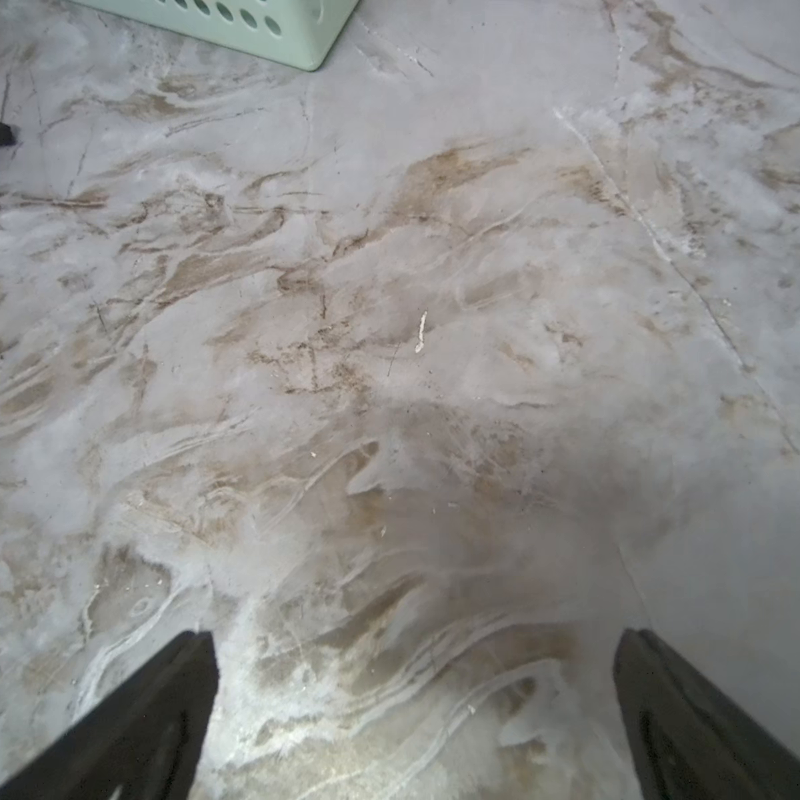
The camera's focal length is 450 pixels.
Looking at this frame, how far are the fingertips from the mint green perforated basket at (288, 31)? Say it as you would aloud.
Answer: Two hundred forty-nine millimetres.
